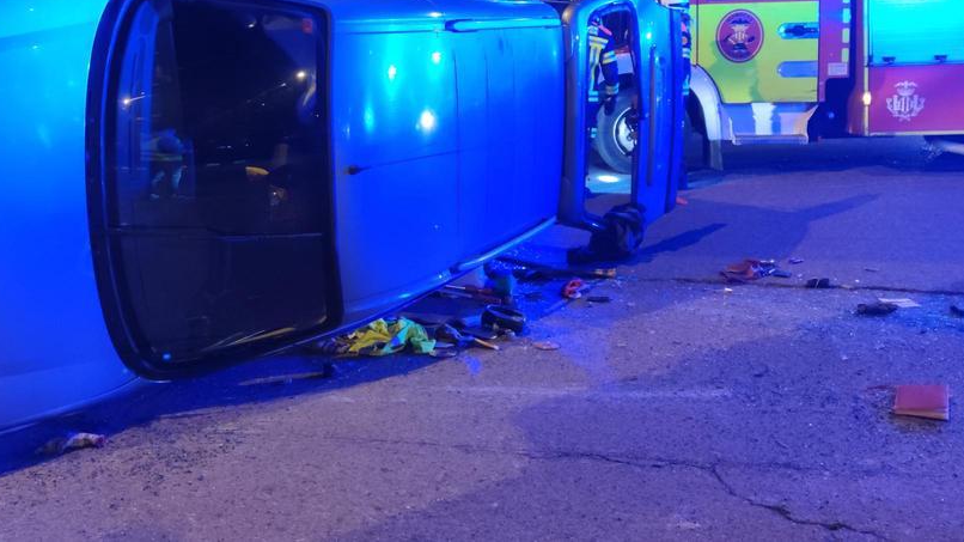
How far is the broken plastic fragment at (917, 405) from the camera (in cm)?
433.2
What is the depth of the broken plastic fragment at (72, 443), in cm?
409.8
